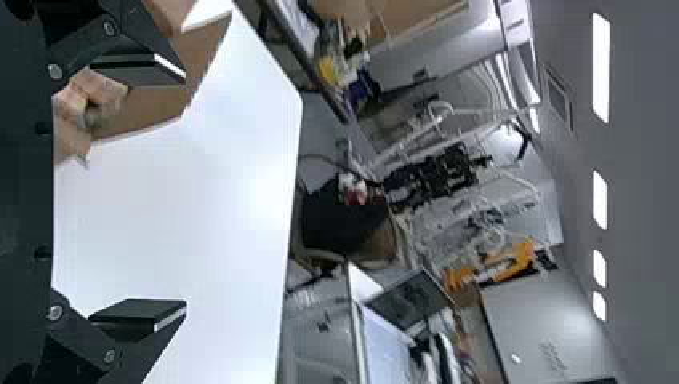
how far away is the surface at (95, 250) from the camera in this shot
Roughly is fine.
approx. 35 cm
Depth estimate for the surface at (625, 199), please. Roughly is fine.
approx. 421 cm
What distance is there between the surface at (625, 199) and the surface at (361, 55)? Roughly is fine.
approx. 424 cm
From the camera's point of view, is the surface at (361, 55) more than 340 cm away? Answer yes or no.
no
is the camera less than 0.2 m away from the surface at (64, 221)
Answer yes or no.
no
